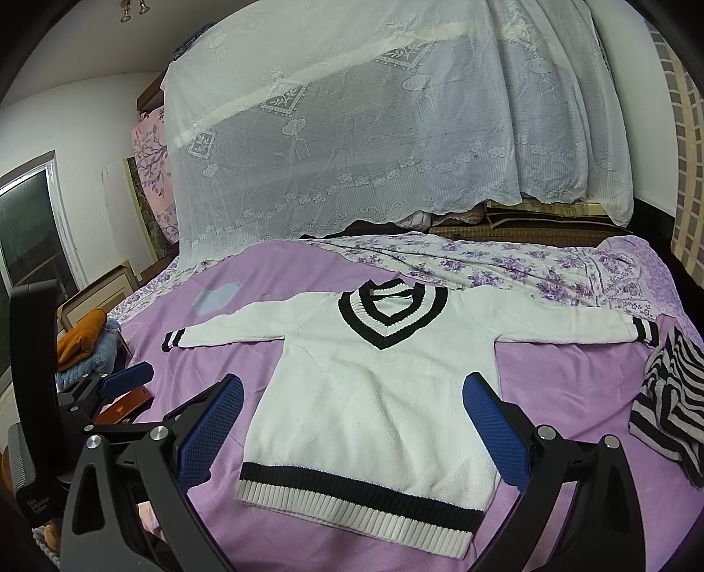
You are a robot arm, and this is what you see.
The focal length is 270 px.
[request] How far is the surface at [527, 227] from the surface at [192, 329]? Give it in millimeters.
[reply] 957 millimeters.
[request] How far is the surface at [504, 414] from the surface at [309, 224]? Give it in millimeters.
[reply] 996 millimeters.
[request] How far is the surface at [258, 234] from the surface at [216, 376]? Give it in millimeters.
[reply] 786 millimeters.
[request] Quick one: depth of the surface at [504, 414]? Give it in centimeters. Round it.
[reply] 8 centimeters.
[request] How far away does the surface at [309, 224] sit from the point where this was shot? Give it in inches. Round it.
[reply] 39 inches.
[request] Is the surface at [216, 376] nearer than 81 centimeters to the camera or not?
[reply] Yes.
